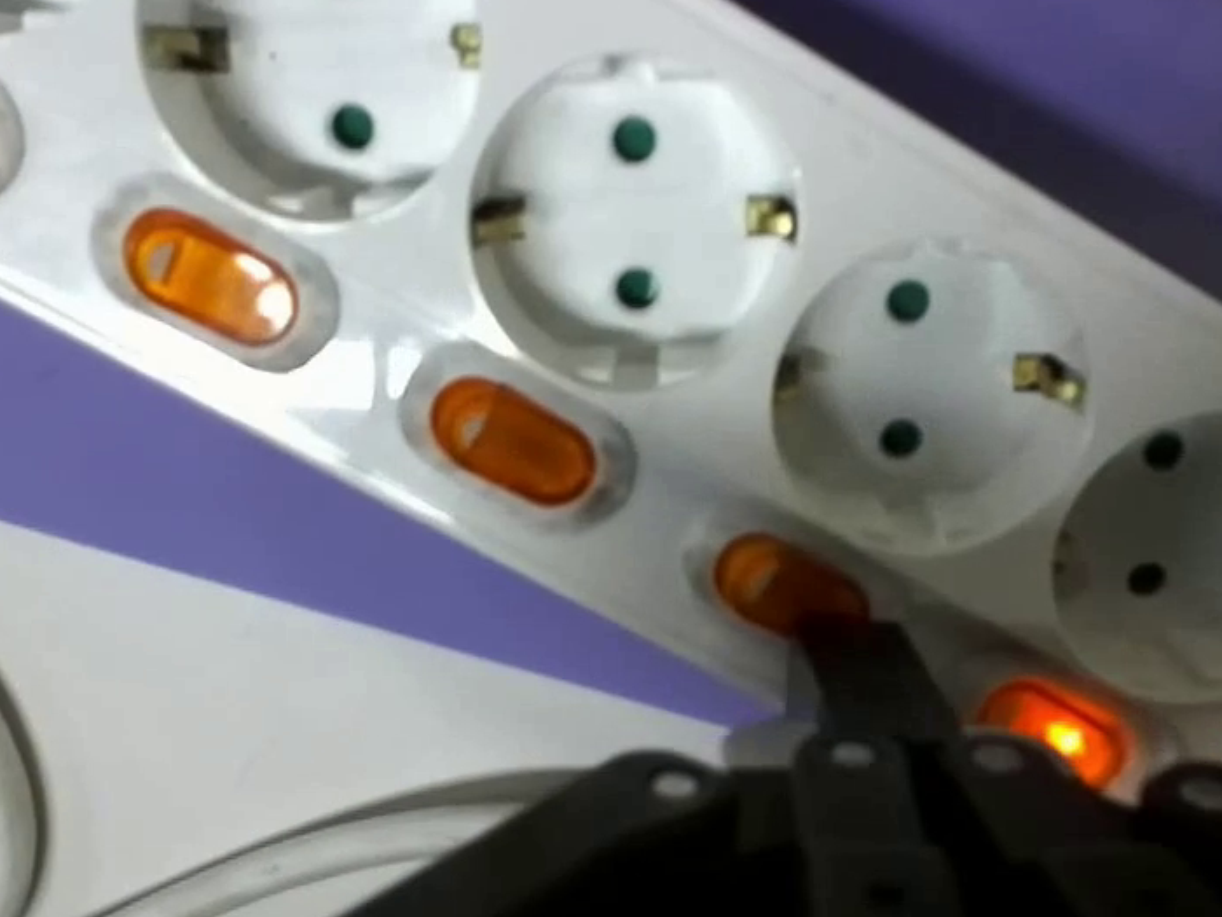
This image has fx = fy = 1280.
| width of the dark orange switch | 1.7cm |
